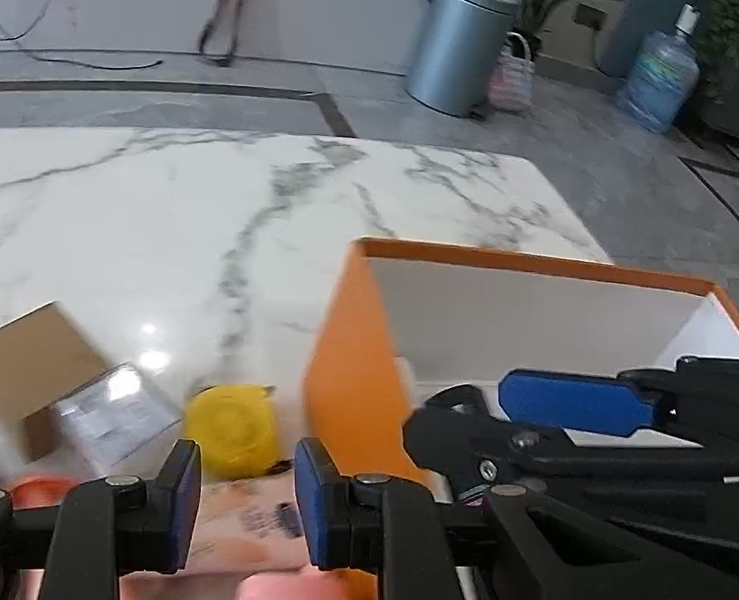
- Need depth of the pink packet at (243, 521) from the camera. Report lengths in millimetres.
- 286 mm.
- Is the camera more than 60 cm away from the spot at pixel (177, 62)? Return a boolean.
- True
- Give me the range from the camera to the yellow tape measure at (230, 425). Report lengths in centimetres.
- 32.1 cm.
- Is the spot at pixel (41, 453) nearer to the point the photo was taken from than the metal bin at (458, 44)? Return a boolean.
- True
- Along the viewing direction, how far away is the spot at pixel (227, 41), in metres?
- 1.614 m.
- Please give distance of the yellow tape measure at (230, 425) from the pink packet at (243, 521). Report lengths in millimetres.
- 56 mm.
